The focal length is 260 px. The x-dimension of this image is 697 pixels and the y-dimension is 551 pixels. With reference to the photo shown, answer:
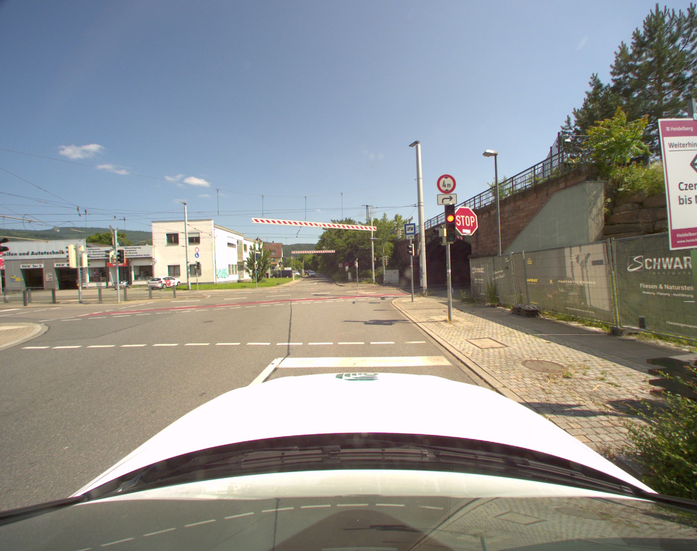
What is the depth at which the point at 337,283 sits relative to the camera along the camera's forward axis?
37.0m

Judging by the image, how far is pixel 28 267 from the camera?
34887 mm

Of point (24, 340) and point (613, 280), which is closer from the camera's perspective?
point (613, 280)

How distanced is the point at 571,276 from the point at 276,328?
783 cm

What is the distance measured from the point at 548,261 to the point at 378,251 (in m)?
29.4

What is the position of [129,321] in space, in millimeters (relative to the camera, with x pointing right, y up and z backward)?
(-7980, -1680, -9298)

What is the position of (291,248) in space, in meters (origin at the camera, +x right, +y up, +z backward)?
(-7.61, 3.05, -32.07)

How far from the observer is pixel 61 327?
27.1 ft

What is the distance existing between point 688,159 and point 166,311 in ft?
50.1

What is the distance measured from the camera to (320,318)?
9073 millimetres

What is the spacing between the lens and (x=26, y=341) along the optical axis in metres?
6.39

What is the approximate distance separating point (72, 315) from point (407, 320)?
47.3ft

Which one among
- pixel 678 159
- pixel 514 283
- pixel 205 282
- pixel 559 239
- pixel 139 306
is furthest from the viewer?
pixel 205 282

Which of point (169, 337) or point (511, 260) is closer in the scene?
point (169, 337)

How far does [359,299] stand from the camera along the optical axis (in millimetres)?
16238

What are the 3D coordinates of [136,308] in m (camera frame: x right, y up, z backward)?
(-11.16, -1.73, -13.40)

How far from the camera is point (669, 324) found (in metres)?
4.56

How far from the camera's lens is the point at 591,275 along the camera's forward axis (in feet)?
19.5

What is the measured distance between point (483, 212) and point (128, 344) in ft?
62.8

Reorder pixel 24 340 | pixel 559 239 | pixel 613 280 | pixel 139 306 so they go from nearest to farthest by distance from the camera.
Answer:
pixel 613 280
pixel 24 340
pixel 559 239
pixel 139 306

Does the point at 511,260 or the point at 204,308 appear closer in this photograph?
the point at 511,260

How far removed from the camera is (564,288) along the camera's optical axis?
268 inches

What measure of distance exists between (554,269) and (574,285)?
0.76 metres
